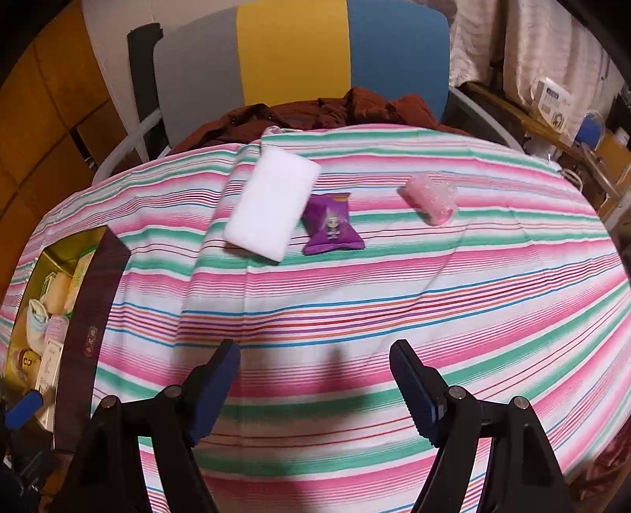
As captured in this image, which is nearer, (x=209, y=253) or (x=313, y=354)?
(x=313, y=354)

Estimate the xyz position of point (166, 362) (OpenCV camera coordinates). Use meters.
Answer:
(-0.135, 0.093, 0.175)

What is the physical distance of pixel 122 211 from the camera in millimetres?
301

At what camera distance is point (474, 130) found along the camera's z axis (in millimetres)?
602

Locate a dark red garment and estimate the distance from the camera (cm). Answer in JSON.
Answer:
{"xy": [315, 112], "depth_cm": 66.1}

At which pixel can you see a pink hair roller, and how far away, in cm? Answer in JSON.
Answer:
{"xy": [430, 199], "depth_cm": 24.1}

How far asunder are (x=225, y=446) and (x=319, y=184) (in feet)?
0.937

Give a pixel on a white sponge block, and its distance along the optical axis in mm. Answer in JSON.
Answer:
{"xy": [272, 209], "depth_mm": 201}

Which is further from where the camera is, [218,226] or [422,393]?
[218,226]

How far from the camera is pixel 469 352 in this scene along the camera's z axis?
0.166m

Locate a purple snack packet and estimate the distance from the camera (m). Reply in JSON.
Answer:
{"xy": [333, 231], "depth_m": 0.217}

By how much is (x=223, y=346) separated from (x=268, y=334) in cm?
8.4

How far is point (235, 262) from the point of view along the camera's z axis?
225mm

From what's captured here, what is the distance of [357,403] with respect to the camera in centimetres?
15.0

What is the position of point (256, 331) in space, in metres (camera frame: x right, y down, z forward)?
(-0.047, 0.059, 0.183)

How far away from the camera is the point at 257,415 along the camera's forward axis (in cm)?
14.5

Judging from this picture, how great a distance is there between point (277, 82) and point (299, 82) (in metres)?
0.073

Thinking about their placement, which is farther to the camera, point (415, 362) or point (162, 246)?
point (162, 246)

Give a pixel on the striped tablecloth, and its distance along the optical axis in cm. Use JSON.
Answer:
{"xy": [355, 300], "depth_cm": 20.0}

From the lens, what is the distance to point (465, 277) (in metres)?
0.210

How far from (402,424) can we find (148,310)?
25.0cm

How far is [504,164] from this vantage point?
32.5cm
